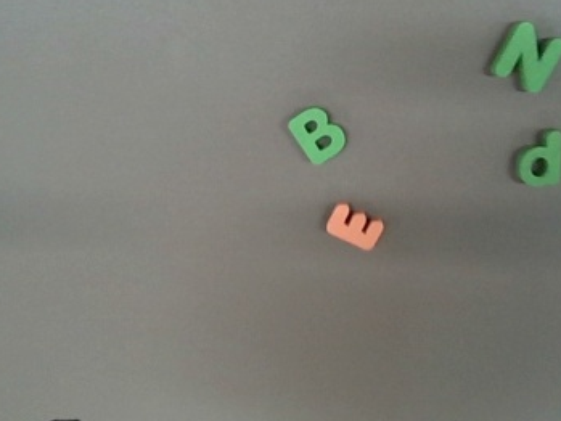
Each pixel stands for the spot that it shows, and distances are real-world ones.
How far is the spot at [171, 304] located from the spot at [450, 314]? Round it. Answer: They're about 18 centimetres apart.
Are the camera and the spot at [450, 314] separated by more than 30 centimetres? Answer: yes
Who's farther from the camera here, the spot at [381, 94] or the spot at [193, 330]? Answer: The spot at [193, 330] is the farther one.
